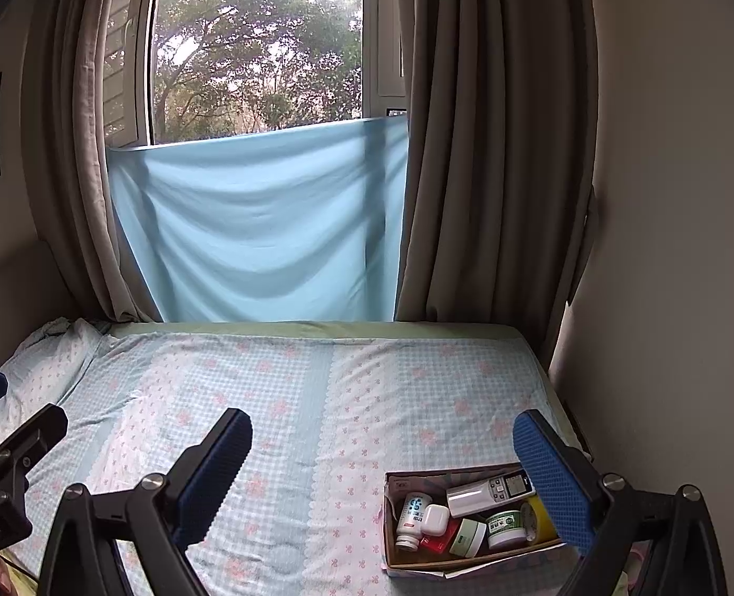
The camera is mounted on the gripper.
- What's the depth to the surface at 435,206?
A) 86 centimeters B) 24 centimeters C) 45 centimeters
- A
- What's the depth to the surface at 291,201?
A) 437 centimeters B) 216 centimeters C) 53 centimeters D) 107 centimeters
- D
- What's the depth to the surface at 334,83?
A) 255 centimeters B) 152 centimeters C) 90 centimeters
- C
- What's the depth to the surface at 605,373?
A) 34 centimeters B) 145 centimeters C) 16 centimeters D) 70 centimeters
- D
- What's the depth to the surface at 242,391?
A) 756 centimeters B) 78 centimeters C) 354 centimeters D) 166 centimeters
- B
- What's the depth to the surface at 359,455?
A) 62 centimeters B) 32 centimeters
- A
